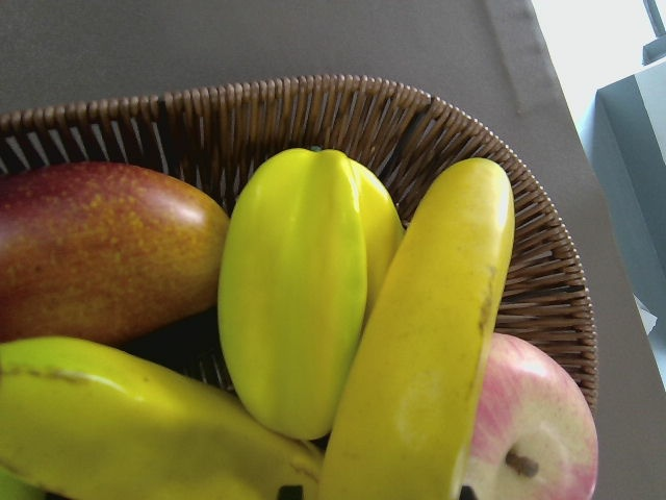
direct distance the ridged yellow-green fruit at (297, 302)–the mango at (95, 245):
6 cm
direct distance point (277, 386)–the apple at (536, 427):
8 cm
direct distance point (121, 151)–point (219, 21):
9 cm
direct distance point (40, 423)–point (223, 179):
11 cm
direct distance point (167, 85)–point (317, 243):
12 cm
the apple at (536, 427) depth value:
15 cm
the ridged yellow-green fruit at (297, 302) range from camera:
13 cm
